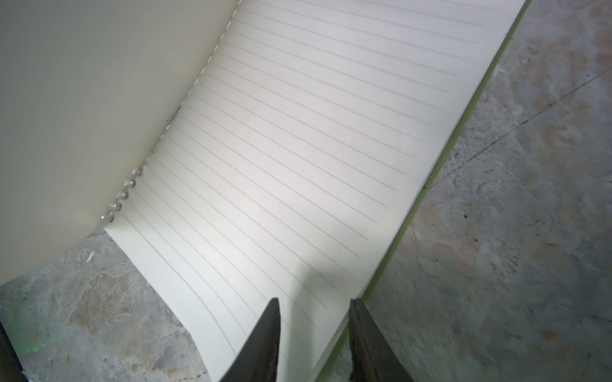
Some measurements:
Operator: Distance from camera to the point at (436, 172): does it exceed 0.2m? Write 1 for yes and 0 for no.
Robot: 0
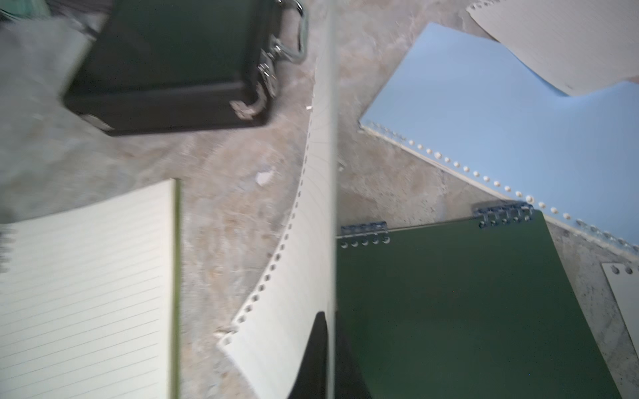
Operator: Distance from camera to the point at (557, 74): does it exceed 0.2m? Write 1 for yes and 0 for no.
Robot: 1
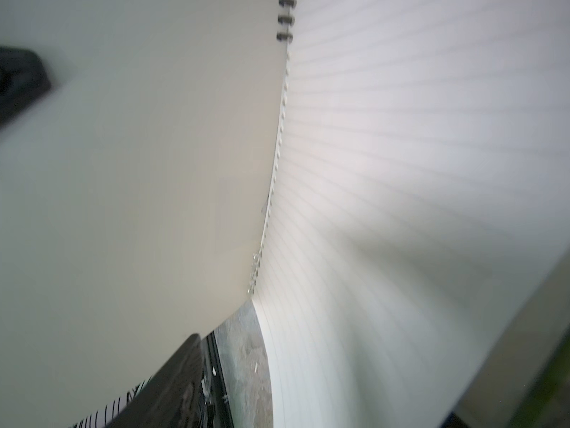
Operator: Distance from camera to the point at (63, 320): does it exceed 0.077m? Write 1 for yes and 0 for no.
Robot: 1
